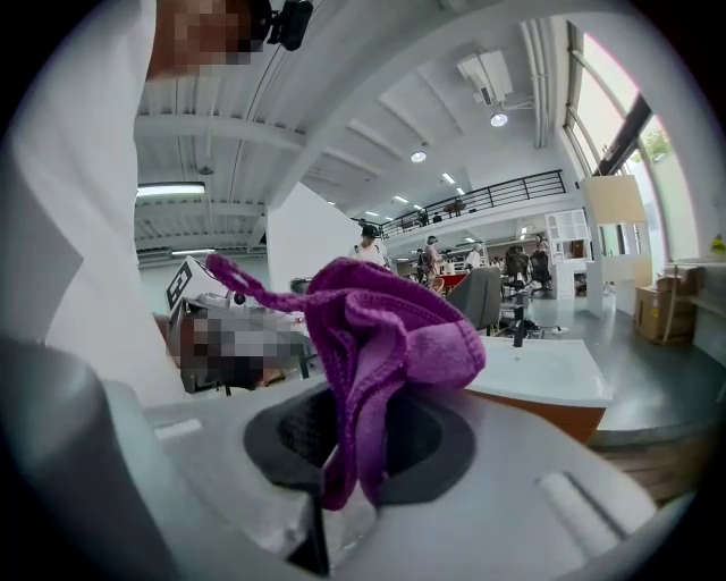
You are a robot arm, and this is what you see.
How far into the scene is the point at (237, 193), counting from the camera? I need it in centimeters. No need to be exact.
239

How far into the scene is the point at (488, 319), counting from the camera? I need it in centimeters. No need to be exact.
104

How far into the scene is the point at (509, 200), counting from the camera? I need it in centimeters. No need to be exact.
474

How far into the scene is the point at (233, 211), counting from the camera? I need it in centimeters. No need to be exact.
264

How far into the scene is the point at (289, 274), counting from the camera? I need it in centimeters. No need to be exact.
323

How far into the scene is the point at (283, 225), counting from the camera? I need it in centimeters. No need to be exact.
310

